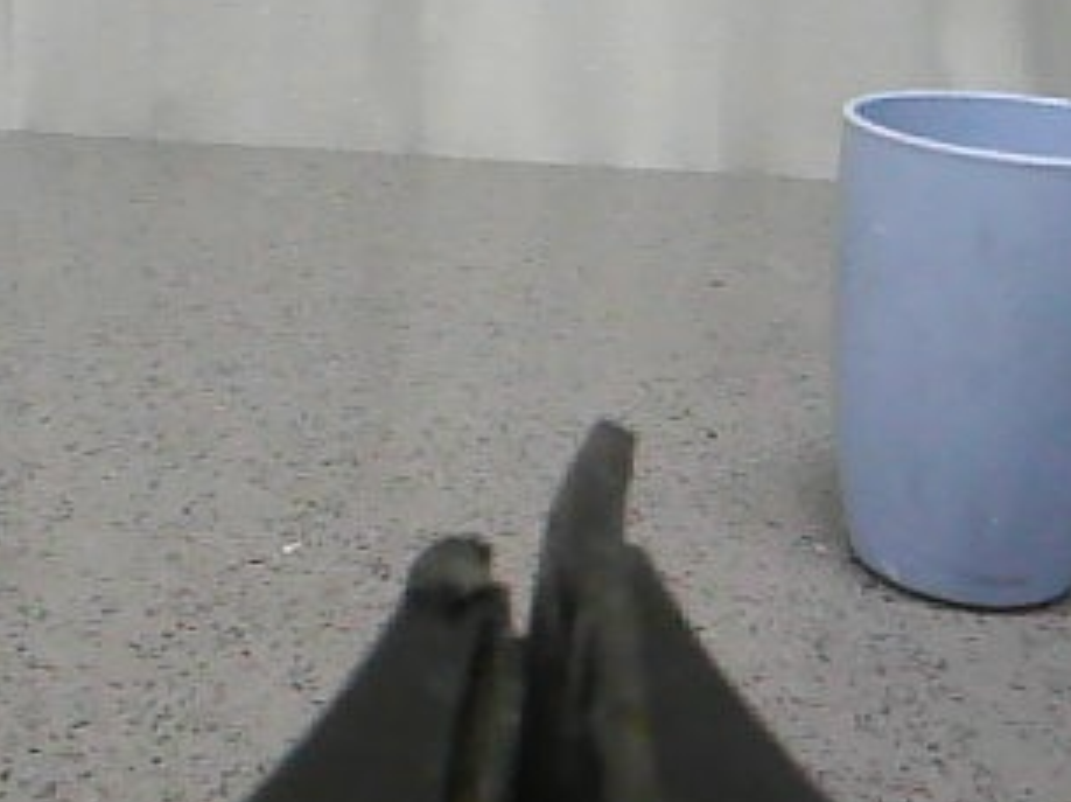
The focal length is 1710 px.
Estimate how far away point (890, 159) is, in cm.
35.9
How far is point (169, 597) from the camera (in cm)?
36.6
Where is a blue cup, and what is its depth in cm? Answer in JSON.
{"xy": [1020, 229], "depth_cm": 34.7}
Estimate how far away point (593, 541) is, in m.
0.117
